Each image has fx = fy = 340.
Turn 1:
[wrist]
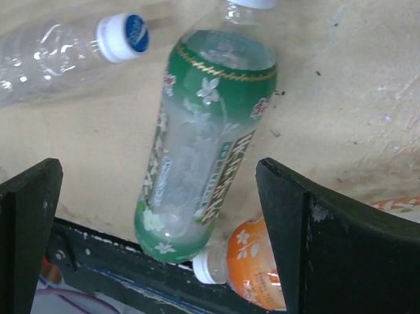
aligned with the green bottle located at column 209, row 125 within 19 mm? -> no
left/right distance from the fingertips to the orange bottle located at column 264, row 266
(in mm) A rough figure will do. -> 67 mm right
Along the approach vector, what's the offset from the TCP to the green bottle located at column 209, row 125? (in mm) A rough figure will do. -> approx. 36 mm
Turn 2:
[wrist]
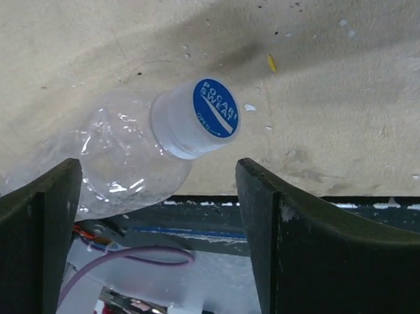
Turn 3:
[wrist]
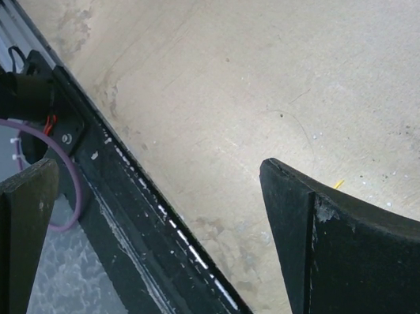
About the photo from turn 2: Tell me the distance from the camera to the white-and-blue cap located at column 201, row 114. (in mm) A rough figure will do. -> approx. 126 mm
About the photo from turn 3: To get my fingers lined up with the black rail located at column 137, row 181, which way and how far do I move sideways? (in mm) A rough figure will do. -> 25 mm left
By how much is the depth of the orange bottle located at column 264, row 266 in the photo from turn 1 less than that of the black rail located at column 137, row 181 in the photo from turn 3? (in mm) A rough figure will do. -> 151 mm
